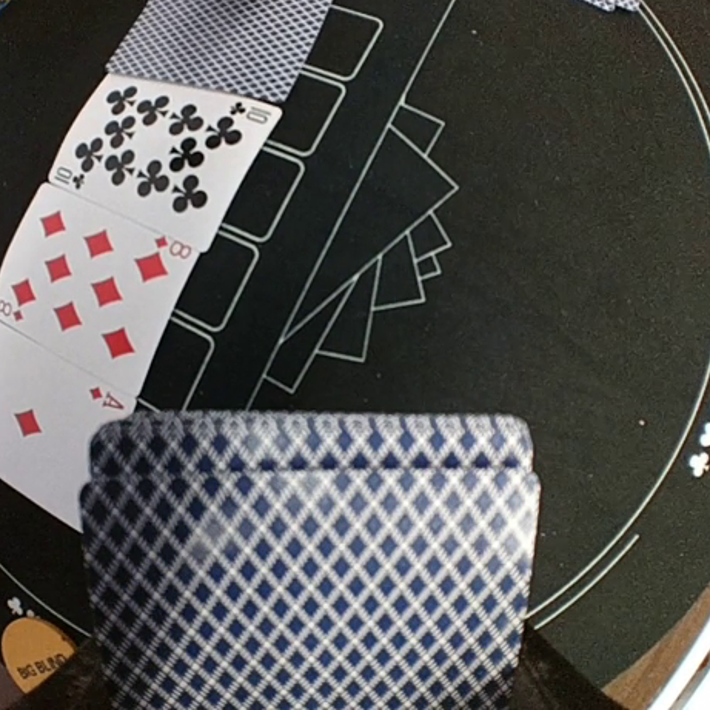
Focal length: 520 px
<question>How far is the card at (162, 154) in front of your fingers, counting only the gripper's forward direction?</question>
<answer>13.5cm.</answer>
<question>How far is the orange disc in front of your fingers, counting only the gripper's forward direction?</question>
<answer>5.0cm.</answer>
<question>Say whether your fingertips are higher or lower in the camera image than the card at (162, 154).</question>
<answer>Lower.</answer>
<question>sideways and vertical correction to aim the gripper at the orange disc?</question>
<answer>Left by 12.3cm / down by 10.7cm.</answer>
